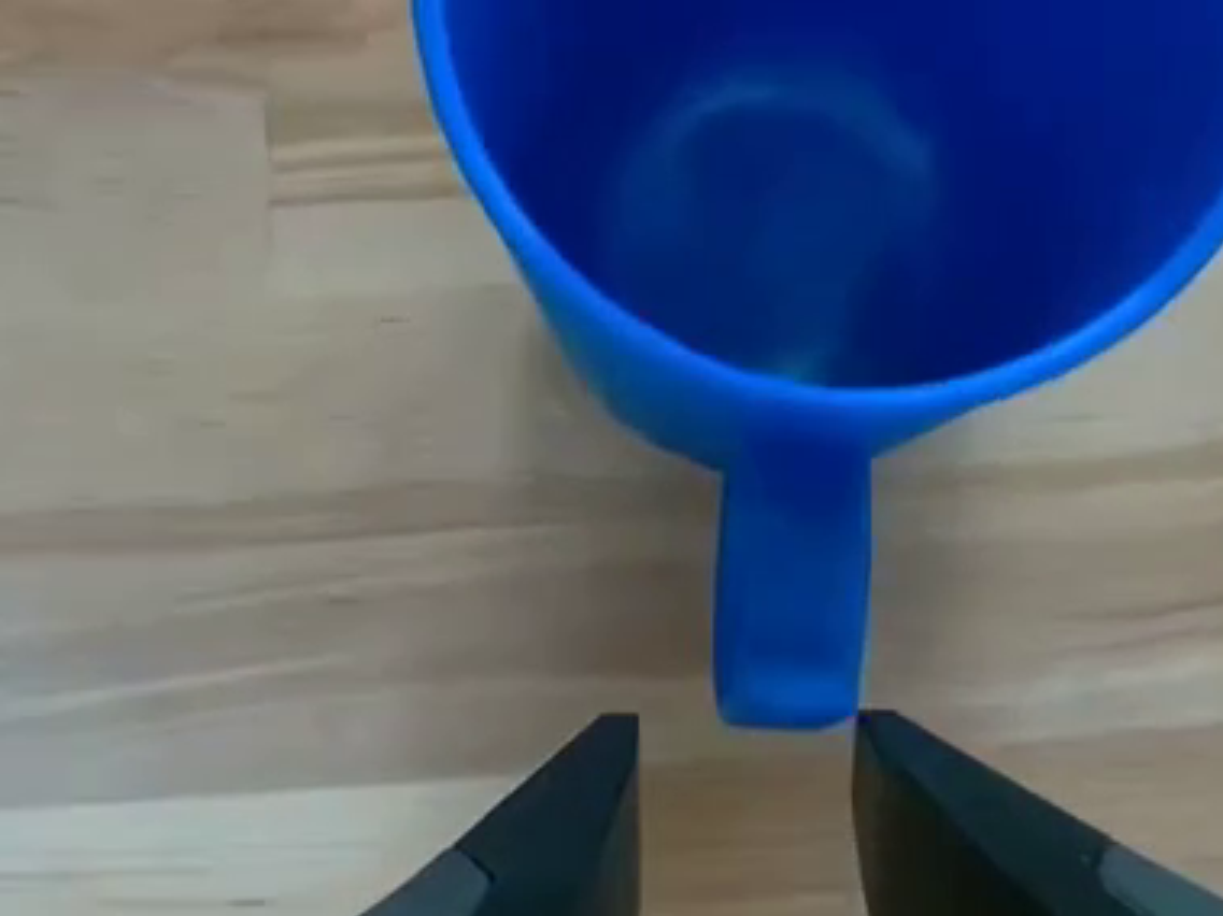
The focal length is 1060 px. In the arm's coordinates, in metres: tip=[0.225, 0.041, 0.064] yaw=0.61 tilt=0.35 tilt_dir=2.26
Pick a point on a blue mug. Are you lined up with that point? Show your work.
Blue mug: pixel (850, 201)
Where the gripper would land: (756, 740)
Offset right in the picture ~ 0.020 m
Offset up in the picture ~ 0.086 m
Picture right, in the arm's axes = (cos(yaw), sin(yaw)) = (cos(0.61), sin(0.61)) = (0.820, 0.573)
Picture up, in the arm's axes = (-sin(yaw), cos(yaw)) = (-0.573, 0.820)
Move = offset right * picture right + offset up * picture up = 0.020 * (0.820, 0.573) + 0.086 * (-0.573, 0.820) = (-0.033, 0.082) m
Goal = tip + move = (0.225, 0.041) + (-0.033, 0.082) = (0.192, 0.123) m
Length of the move = sqrt((-0.033)**2 + 0.082**2) = 0.088 m
Lined up (within 0.02 m)? 0.088 >= 0.02, so no
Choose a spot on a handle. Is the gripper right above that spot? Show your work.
Handle: pixel (792, 524)
Where the gripper would land: (756, 740)
Offset right in the picture ~ 0.004 m
Offset up in the picture ~ 0.024 m
Picture right, in the arm's axes = (cos(yaw), sin(yaw)) = (cos(0.61), sin(0.61)) = (0.820, 0.573)
Picture up, in the arm's axes = (-sin(yaw), cos(yaw)) = (-0.573, 0.820)
Move = offset right * picture right + offset up * picture up = 0.004 * (0.820, 0.573) + 0.024 * (-0.573, 0.820) = (-0.010, 0.022) m
Goal = tip + move = (0.225, 0.041) + (-0.010, 0.022) = (0.215, 0.063) m
Length of the move = sqrt((-0.010)**2 + 0.022**2) = 0.024 m
Lined up (within 0.02 m)? 0.024 >= 0.02, so no
